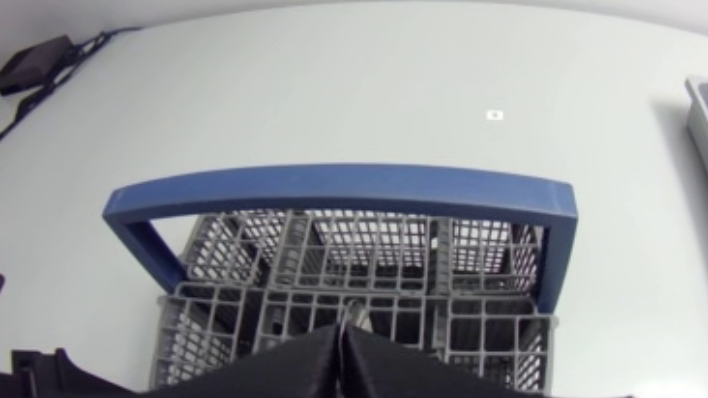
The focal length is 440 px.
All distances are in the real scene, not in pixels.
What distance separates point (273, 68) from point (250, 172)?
18.31 inches

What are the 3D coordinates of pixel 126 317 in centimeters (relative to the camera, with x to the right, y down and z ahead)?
(-22.9, 11.8, 38.9)

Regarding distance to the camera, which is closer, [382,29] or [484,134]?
[484,134]

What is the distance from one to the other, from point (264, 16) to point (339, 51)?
0.205 meters

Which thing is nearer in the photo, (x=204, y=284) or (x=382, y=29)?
(x=204, y=284)

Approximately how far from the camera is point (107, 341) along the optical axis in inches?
14.81

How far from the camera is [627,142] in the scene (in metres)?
0.413

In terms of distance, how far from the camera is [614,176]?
1.280 feet

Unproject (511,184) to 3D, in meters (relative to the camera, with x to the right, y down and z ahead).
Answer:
(0.057, -0.006, 0.152)

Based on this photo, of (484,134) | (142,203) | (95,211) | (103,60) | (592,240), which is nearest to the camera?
(142,203)

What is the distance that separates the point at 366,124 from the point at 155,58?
0.450m

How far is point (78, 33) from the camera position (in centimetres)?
84.2

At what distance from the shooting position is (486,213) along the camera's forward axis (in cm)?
15.0

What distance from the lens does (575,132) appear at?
433mm

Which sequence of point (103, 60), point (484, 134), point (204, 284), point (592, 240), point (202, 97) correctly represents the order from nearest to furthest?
point (204, 284)
point (592, 240)
point (484, 134)
point (202, 97)
point (103, 60)

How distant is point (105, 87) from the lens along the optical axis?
2.230ft

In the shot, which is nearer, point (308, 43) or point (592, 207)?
point (592, 207)

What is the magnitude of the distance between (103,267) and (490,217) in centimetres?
43.9

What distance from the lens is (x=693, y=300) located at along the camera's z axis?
11.70 inches

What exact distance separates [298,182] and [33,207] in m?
0.584

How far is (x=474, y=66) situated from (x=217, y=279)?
16.26 inches

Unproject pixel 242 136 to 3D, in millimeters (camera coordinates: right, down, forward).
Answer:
(-133, -76, 515)

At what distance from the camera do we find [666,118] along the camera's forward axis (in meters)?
0.423
